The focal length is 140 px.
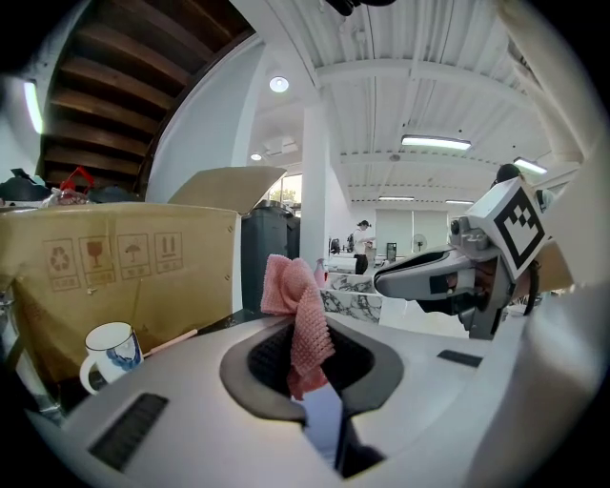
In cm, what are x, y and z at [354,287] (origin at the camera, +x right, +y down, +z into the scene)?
(37.9, 33.3, 107.6)

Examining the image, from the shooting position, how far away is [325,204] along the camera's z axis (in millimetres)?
1263

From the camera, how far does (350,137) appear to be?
2119 millimetres

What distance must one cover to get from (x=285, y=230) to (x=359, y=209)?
173.28 inches

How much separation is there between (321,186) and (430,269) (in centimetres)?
128.9

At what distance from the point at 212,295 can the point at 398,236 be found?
18.468 ft

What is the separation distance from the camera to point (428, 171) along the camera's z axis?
105.90 inches

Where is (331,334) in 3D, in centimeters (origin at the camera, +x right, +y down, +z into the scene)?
(1.5, 5.1, 7.5)

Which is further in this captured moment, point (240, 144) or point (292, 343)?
point (240, 144)

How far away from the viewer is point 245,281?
82.7 centimetres

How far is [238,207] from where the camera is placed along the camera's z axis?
369mm

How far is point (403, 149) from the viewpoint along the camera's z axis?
7.183ft

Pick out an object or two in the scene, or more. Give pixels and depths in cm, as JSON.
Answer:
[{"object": "pink cloth", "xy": [310, 322], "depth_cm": 8.0}]

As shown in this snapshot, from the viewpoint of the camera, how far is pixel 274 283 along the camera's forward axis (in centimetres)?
10.8

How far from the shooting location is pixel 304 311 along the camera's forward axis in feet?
0.29

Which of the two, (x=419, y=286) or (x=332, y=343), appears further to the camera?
(x=419, y=286)

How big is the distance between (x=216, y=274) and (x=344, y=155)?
3.23m

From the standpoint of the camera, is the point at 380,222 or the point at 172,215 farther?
the point at 380,222
